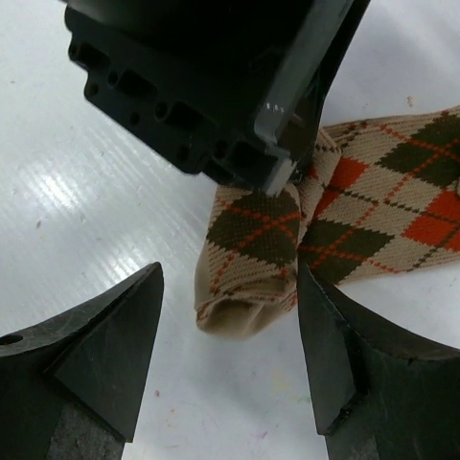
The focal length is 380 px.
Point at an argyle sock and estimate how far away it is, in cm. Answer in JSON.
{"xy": [401, 194], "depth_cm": 18.6}
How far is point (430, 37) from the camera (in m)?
0.200
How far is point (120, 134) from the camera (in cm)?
20.2
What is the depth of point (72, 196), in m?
0.201
